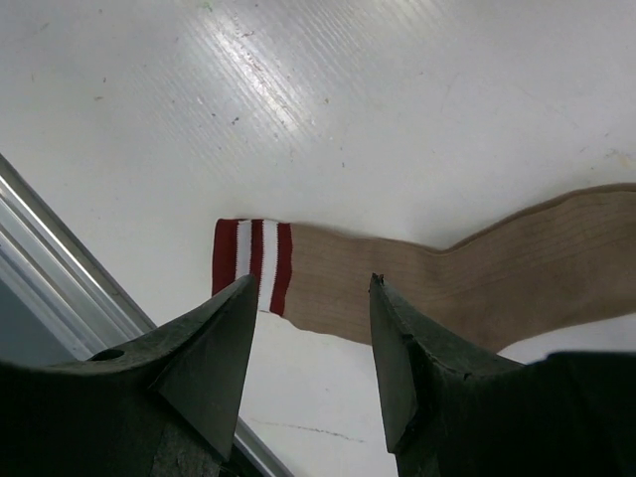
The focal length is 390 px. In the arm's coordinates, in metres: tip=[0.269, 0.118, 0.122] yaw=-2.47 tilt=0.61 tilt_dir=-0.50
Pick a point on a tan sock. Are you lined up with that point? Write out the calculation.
Tan sock: pixel (438, 283)
Where the gripper would land if lowered vertically: (365, 211)
Error right in the picture ≈ 0.049 m
Error up in the picture ≈ -0.043 m
Picture right, in the arm's axes = (cos(yaw), sin(yaw)) = (cos(-2.47), sin(-2.47)) = (-0.783, -0.622)
Picture up, in the arm's axes = (-sin(yaw), cos(yaw)) = (0.622, -0.783)
Move = error right × picture right + error up × picture up = 0.049 × (-0.783, -0.622) + (-0.043) × (0.622, -0.783) = (-0.065, 0.003) m
Target = tip + move = (0.269, 0.118) + (-0.065, 0.003) = (0.204, 0.121) m
Distance to move = √((-0.065)² + 0.003²) = 0.065 m
Lined up (within 0.02 m)? 0.065 ≥ 0.02, so no
